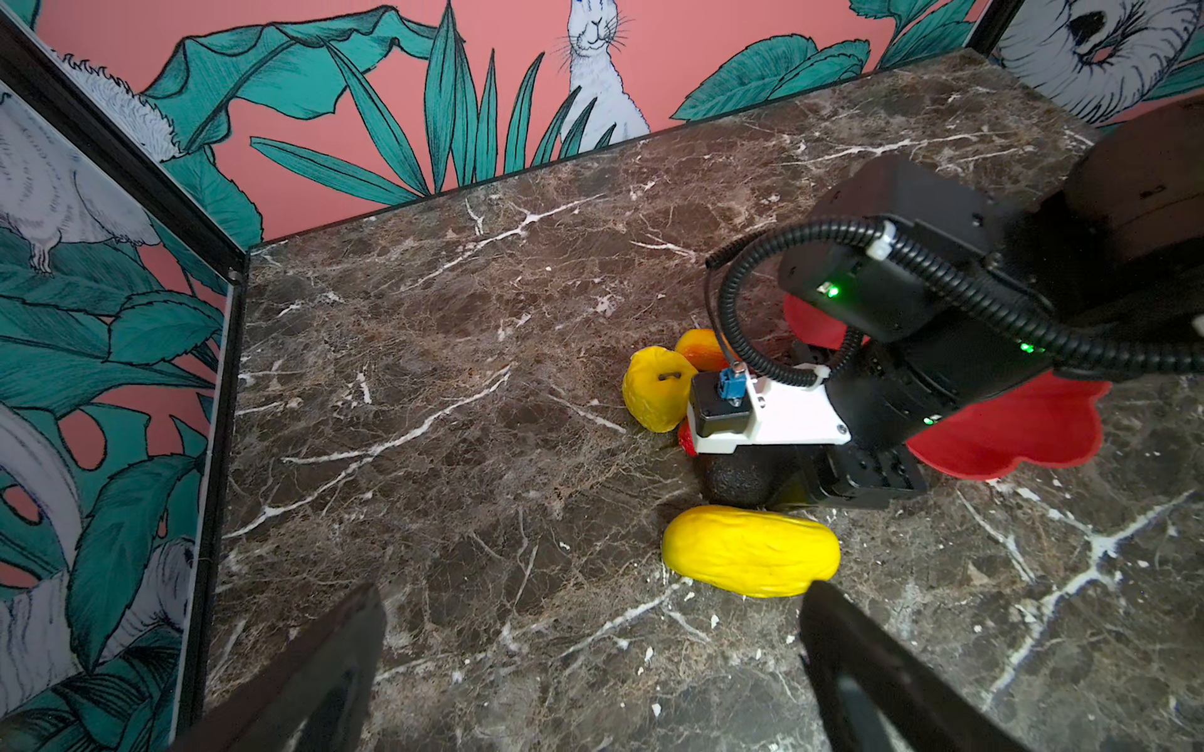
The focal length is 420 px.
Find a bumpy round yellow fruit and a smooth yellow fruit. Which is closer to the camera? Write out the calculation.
Bumpy round yellow fruit: pixel (658, 377), depth ~ 34.9 cm
Smooth yellow fruit: pixel (759, 554), depth ~ 30.0 cm
Compare the depths: 30.0 < 34.9
Answer: smooth yellow fruit
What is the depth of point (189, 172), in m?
0.47
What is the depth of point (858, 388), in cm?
23.4
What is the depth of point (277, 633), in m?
0.33
